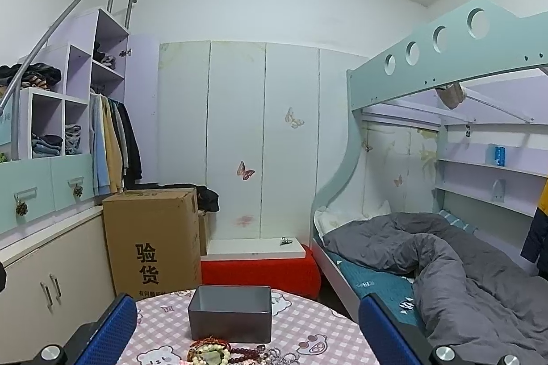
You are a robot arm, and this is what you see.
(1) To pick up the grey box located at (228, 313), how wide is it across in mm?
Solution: Around 139 mm, I'd say.
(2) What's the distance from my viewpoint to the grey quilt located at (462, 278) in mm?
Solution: About 800 mm.
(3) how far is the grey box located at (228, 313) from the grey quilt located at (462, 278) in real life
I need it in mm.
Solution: Roughly 932 mm in a straight line.
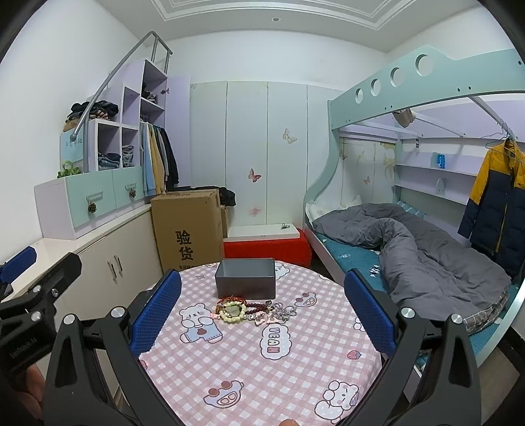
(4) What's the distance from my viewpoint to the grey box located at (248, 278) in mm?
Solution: About 449 mm.
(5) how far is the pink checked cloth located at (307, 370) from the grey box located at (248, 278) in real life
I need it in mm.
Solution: Roughly 246 mm in a straight line.
